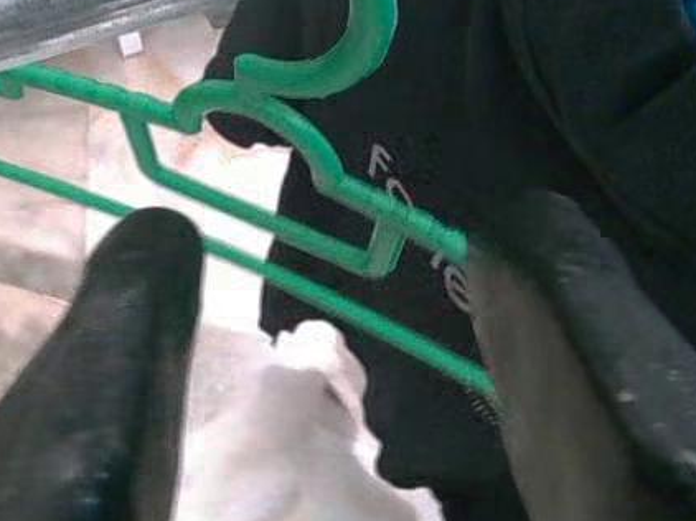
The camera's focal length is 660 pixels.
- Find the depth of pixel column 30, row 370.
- roughly 7 centimetres
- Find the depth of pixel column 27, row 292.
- roughly 91 centimetres
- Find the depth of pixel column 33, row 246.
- roughly 95 centimetres
